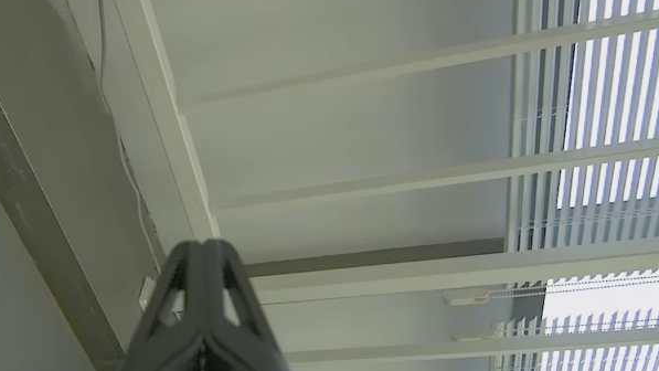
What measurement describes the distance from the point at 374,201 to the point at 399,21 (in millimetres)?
324

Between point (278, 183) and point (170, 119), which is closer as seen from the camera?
point (170, 119)

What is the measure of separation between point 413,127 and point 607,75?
303 millimetres

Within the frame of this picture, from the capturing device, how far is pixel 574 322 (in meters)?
1.14

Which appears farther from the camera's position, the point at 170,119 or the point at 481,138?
the point at 481,138

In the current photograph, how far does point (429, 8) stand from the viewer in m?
0.97

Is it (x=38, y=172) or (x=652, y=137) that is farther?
(x=652, y=137)

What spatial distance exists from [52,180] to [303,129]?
0.51 m

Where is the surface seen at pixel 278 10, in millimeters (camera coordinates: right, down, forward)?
(-88, -295, 945)

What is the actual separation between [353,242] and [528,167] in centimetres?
37.4

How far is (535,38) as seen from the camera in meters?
0.77

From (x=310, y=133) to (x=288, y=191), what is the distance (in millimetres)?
214

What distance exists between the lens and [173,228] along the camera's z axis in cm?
108.4

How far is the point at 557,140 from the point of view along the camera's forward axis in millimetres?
931

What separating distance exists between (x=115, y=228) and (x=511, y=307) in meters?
0.75

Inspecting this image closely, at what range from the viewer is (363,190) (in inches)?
34.30

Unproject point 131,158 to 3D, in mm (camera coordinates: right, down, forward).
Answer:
(-378, -56, 1005)

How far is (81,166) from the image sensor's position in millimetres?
794

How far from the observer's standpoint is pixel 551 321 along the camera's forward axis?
44.81 inches

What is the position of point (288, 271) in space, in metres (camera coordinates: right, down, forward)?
(-0.084, 0.177, 1.133)

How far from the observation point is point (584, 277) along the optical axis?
3.259ft
